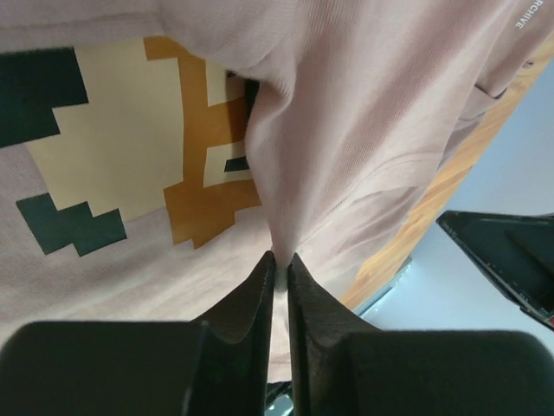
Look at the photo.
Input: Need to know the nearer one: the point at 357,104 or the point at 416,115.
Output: The point at 357,104 is the nearer one.
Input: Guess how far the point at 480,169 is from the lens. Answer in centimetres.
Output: About 48.8 cm.
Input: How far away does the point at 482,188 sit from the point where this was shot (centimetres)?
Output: I'd estimate 49.8 cm.
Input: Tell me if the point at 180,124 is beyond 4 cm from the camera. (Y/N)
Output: Y.
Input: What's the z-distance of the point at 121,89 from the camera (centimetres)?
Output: It's roughly 7.2 cm from the lens.
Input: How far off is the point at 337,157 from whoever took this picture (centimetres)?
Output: 14.1 cm or so.
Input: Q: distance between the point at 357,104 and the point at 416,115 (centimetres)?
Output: Roughly 5.7 cm.
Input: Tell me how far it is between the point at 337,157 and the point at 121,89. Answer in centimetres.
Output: It comes to 9.0 cm.
